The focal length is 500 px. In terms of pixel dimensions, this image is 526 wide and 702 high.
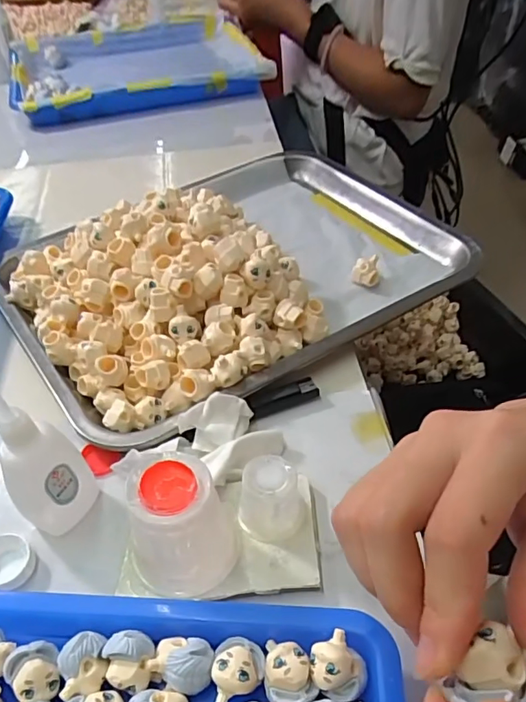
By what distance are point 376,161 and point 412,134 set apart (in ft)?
0.245

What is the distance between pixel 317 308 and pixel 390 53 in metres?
0.623

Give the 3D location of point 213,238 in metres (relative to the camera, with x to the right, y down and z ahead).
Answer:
(-0.038, -0.074, 0.394)

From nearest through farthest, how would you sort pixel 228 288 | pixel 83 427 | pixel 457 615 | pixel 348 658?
pixel 457 615
pixel 348 658
pixel 83 427
pixel 228 288

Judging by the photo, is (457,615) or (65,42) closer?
(457,615)

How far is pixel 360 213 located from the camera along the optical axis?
20.70 inches

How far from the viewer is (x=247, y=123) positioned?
744mm

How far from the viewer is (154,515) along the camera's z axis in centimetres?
20.3

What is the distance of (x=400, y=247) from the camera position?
19.01 inches

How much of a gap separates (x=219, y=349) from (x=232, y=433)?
0.066 metres

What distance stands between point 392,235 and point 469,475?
37.9cm

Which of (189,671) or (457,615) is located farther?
(189,671)

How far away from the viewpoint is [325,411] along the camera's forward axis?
33.8 centimetres

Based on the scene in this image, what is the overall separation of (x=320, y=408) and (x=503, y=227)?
181.5cm

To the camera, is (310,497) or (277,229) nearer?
(310,497)

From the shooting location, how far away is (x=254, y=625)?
0.207 metres

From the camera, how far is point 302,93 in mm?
1058

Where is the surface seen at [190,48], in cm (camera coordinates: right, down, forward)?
(-11.8, -44.0, 90.4)

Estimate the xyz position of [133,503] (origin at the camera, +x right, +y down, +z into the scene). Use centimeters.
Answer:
(-5.8, 6.9, 20.8)

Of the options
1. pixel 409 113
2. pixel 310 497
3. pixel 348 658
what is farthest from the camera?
pixel 409 113

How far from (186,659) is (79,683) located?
0.049 m

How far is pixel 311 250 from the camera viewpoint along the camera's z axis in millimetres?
477

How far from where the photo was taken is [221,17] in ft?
3.037
